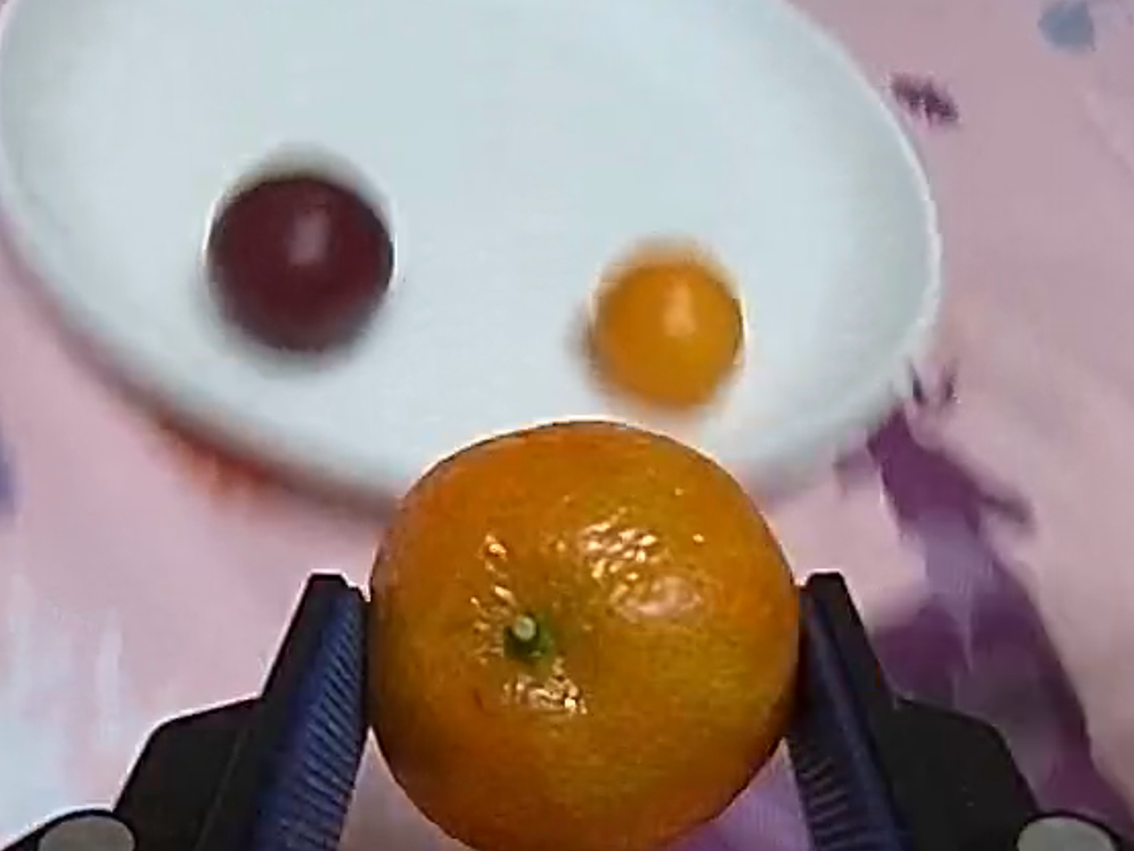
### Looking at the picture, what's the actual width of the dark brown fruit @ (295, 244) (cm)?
About 4.0 cm across.

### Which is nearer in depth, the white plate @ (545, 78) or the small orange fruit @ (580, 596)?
The small orange fruit is nearer the lens.

